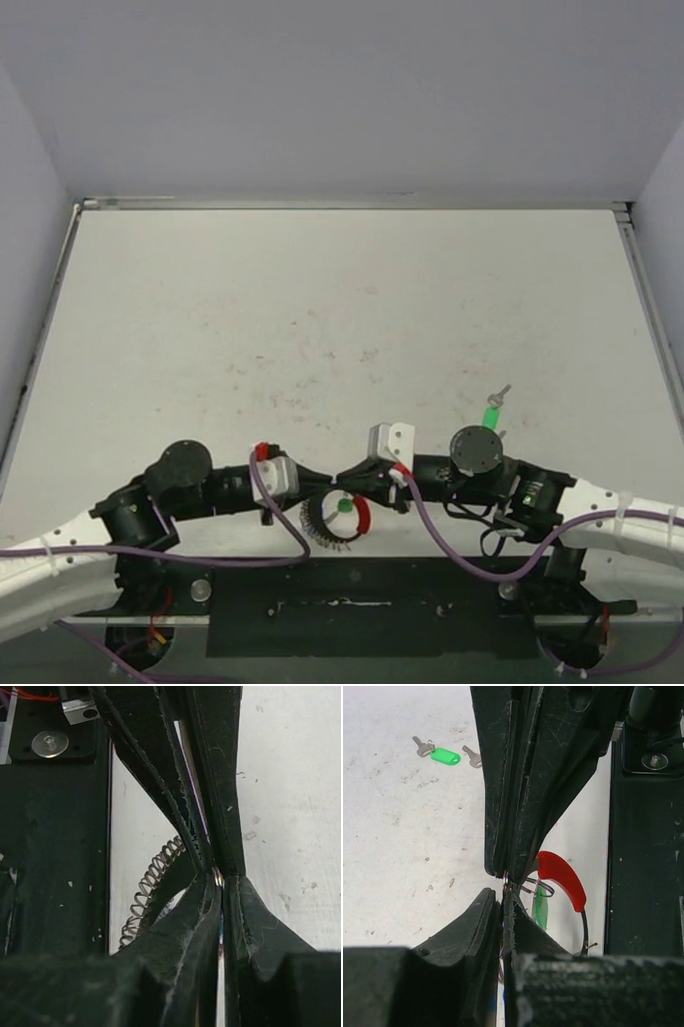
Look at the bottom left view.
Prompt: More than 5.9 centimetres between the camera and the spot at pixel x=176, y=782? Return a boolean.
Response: true

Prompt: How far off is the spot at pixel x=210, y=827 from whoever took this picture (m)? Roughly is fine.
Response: 0.15 metres

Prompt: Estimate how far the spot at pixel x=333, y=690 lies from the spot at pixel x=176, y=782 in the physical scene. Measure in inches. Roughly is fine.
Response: 14 inches

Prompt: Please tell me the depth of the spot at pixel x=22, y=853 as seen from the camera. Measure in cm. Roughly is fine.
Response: 33 centimetres

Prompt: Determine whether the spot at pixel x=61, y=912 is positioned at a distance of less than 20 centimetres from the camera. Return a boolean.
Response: false

